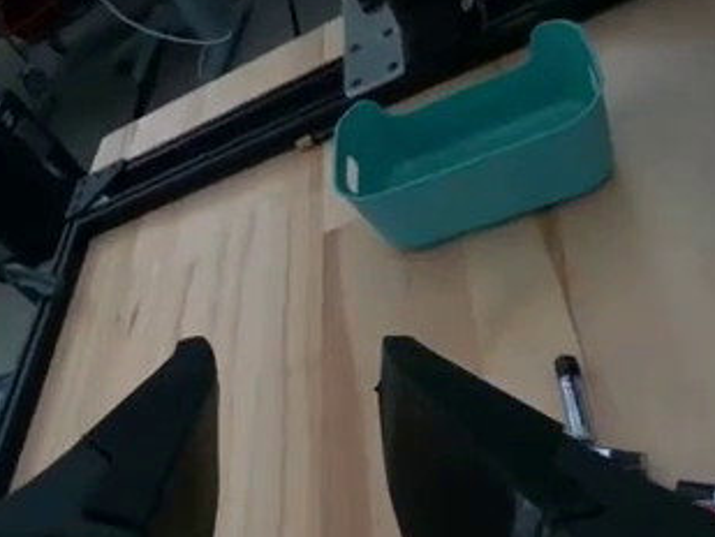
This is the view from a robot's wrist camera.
* **nearer to lens (the surface at (531,274) / the surface at (109,329)):** The surface at (531,274).
* **nearer to lens (the surface at (686,116) / the surface at (389,86)):** The surface at (686,116).
* **nearer to lens (the surface at (160,33) / the surface at (401,329)):** The surface at (401,329).
* **the surface at (109,329) / the surface at (160,33) distance:** 2580 millimeters.
